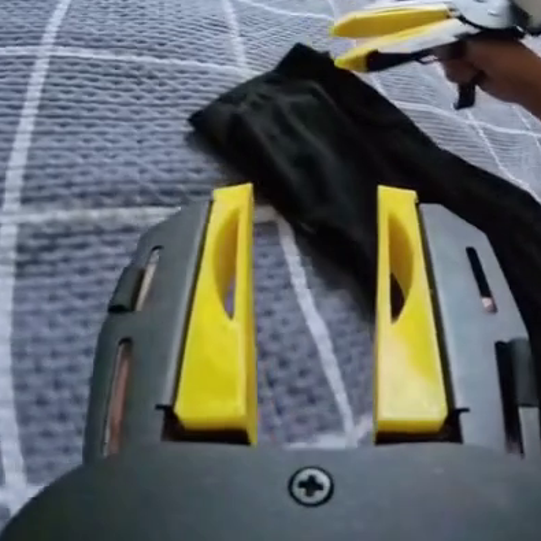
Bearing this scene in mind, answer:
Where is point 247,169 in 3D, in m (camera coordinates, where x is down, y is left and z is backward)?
(-0.079, 0.019, -0.296)

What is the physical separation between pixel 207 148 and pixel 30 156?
136 mm

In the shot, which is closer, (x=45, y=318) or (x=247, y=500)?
(x=247, y=500)

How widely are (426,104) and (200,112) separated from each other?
347 mm

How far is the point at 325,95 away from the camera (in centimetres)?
34.5

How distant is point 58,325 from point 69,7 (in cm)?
32.6

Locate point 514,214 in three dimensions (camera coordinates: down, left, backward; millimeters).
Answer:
(-54, -273, -375)

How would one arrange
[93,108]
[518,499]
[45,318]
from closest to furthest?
[518,499] → [45,318] → [93,108]

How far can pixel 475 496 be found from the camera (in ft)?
0.160

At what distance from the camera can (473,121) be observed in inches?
20.49

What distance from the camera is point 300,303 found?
0.271m

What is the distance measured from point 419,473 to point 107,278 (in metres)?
0.216

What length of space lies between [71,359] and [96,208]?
99 mm

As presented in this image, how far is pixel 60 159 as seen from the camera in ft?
0.816

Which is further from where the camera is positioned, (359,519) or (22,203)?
(22,203)

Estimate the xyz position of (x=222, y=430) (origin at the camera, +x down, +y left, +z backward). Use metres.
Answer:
(0.030, 0.009, -0.071)

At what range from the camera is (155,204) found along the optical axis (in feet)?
0.861

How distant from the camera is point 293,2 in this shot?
0.475 m

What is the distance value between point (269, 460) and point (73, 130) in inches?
11.23

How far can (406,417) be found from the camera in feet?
0.219

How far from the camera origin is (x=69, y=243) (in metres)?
0.229

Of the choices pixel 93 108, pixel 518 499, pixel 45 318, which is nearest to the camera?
pixel 518 499

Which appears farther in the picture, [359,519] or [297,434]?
[297,434]
